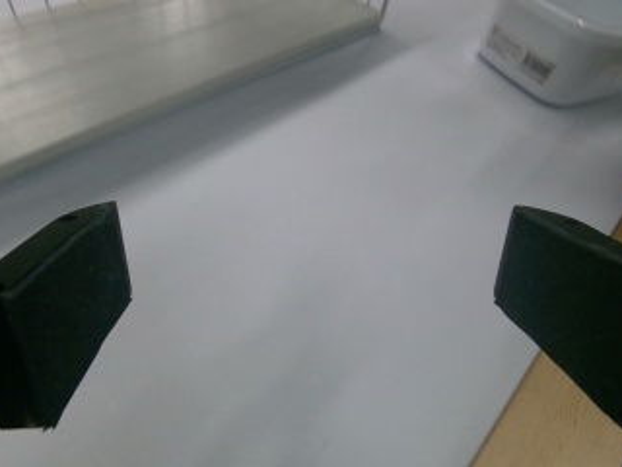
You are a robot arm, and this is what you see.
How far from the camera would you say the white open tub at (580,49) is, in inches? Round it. about 12 in
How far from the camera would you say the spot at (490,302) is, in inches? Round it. about 9 in
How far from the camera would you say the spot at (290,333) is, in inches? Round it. about 8 in
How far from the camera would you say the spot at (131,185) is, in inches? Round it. about 9 in
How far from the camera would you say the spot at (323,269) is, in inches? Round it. about 9 in
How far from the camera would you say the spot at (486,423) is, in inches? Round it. about 7 in
